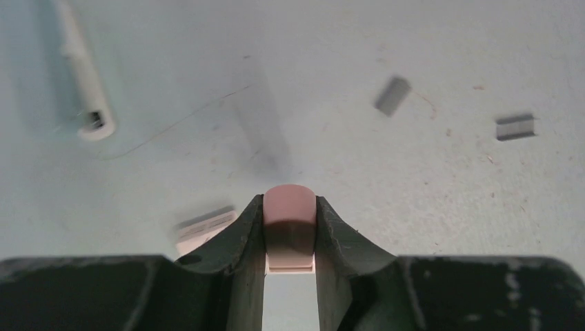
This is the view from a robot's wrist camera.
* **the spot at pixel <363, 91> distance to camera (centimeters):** 22.1
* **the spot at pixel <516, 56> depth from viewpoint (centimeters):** 20.8
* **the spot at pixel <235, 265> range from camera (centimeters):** 6.6
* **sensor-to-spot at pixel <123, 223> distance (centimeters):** 26.2
